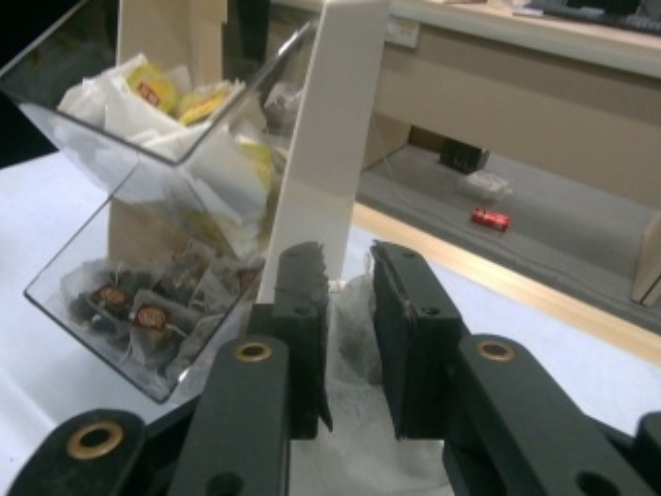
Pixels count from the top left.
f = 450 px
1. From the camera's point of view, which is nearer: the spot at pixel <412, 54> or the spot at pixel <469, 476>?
spot at pixel <469, 476>
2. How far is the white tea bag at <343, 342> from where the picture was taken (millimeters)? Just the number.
90
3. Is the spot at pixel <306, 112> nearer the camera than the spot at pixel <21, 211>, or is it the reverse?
spot at pixel <306, 112>
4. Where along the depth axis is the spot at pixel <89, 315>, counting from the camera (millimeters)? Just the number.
263
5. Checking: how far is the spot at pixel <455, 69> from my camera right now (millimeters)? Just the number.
1507
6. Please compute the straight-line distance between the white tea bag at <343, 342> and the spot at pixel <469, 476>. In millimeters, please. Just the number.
32
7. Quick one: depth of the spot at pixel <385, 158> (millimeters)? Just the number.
2188
